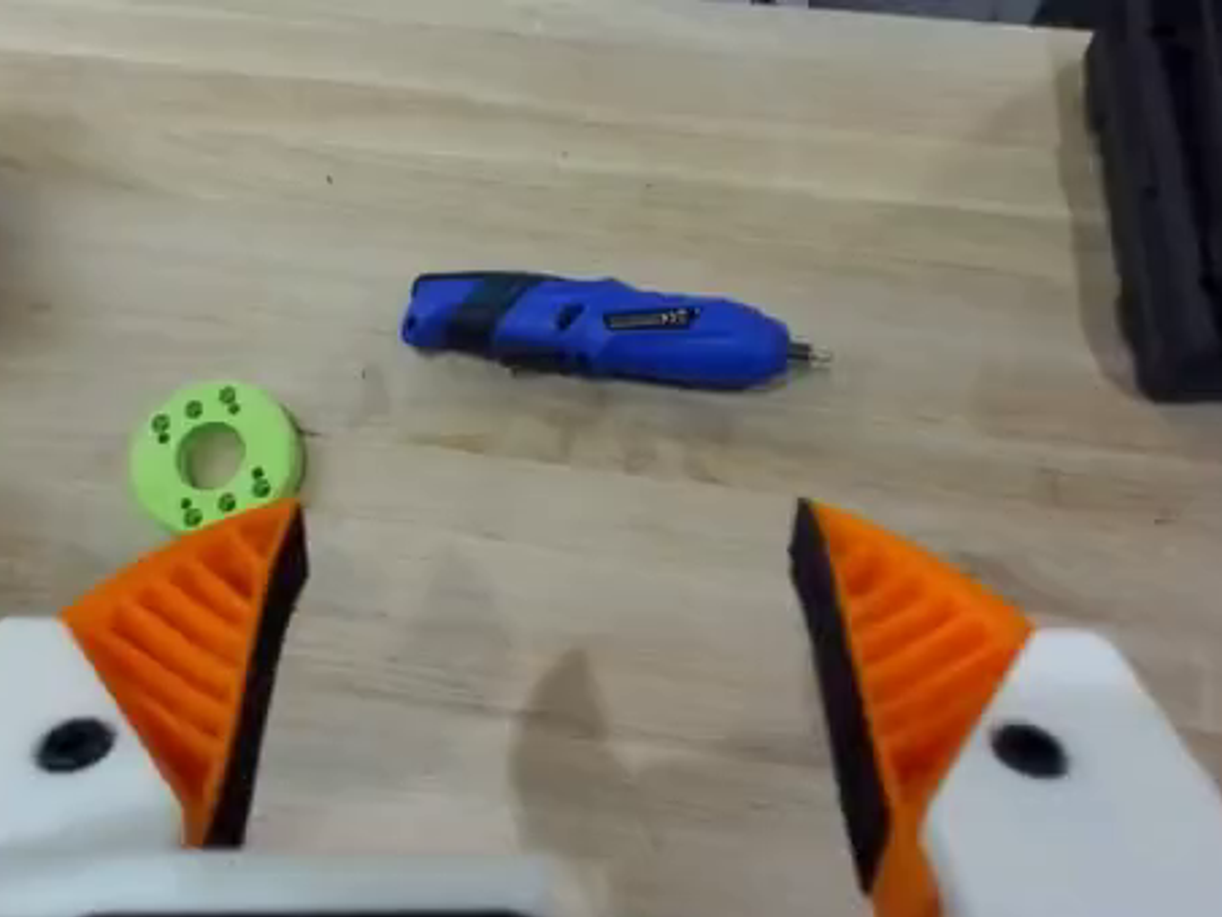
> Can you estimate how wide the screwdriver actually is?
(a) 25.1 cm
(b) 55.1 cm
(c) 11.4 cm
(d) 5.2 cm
d
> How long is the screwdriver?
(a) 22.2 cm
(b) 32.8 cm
a
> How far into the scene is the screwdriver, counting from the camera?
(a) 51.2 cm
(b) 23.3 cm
a
